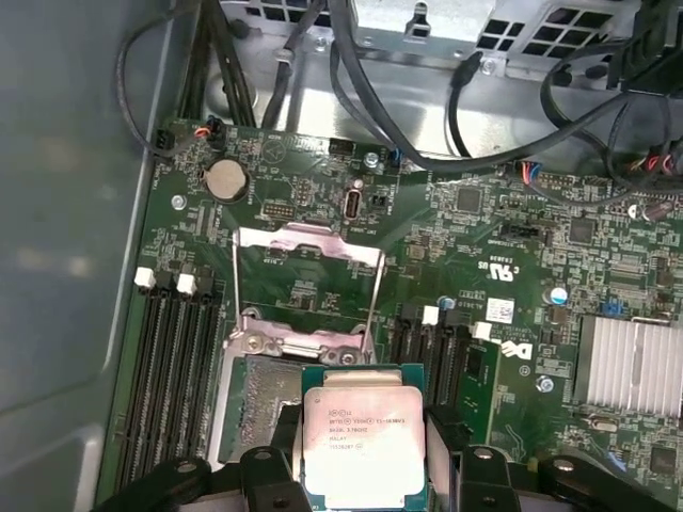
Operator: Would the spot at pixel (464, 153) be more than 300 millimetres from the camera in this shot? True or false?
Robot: false
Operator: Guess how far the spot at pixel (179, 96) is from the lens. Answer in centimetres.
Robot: 23.3 centimetres
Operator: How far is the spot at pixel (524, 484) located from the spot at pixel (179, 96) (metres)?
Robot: 0.237 metres
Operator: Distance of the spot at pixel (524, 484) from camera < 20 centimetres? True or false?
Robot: true
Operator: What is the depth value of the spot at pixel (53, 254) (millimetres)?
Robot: 159 millimetres
